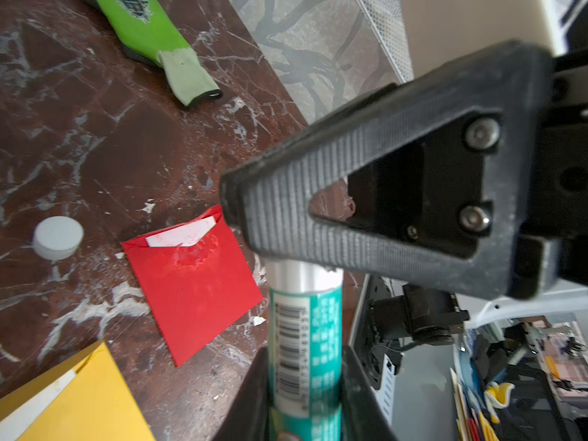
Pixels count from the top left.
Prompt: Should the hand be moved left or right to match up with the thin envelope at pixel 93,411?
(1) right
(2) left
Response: (2)

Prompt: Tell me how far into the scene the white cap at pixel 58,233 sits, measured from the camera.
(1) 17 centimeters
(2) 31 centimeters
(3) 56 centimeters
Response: (1)

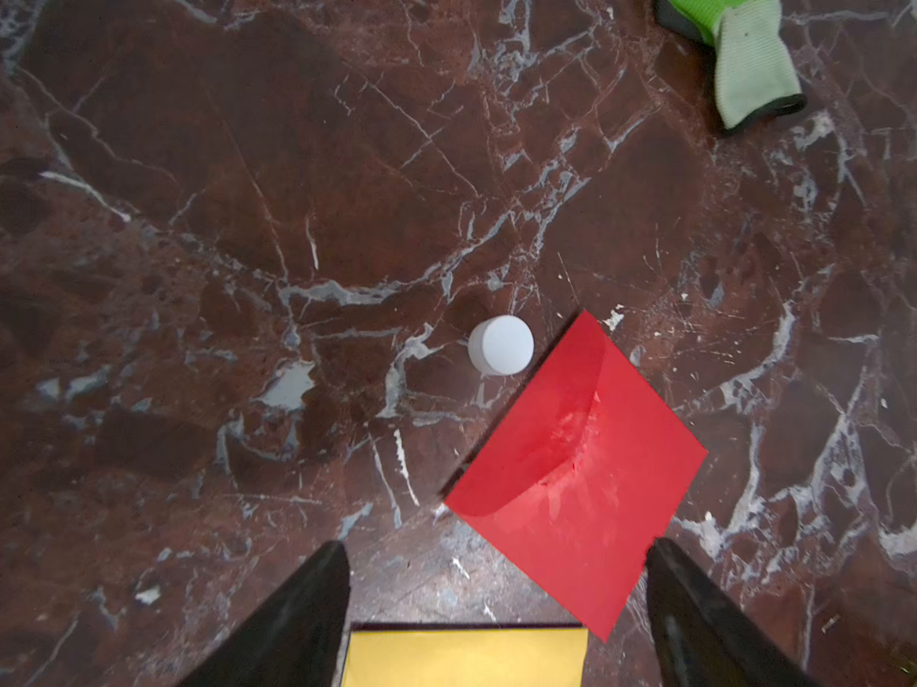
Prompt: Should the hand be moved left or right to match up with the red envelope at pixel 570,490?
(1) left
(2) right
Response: (2)

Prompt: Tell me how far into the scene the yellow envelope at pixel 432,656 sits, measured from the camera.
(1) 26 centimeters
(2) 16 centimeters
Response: (2)

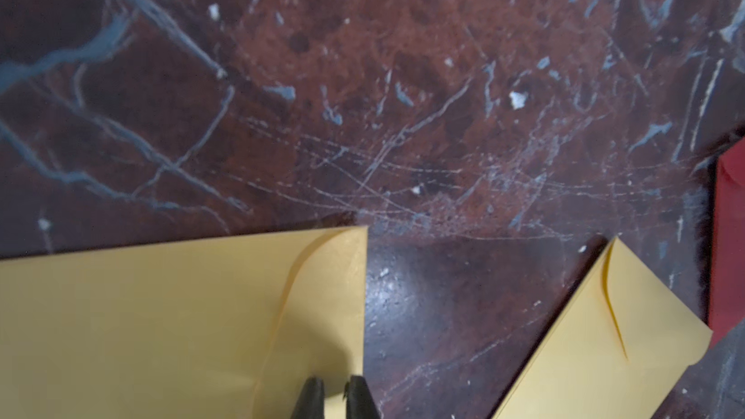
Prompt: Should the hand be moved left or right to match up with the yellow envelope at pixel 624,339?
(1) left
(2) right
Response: (2)

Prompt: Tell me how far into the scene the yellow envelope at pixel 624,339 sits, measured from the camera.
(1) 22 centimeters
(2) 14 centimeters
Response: (2)

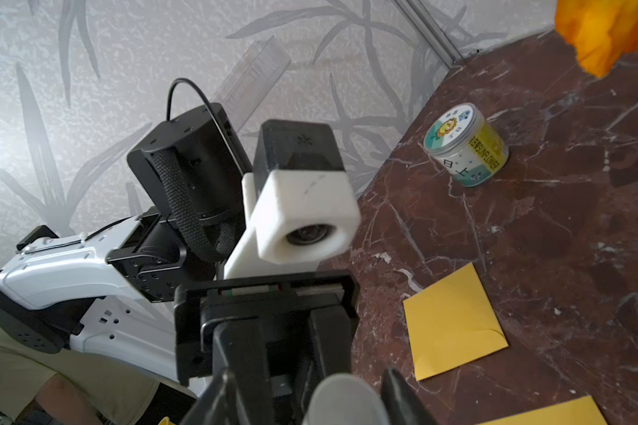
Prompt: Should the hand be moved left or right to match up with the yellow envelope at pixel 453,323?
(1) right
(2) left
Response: (1)

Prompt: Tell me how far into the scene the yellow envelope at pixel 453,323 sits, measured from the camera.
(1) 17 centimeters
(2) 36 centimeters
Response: (2)

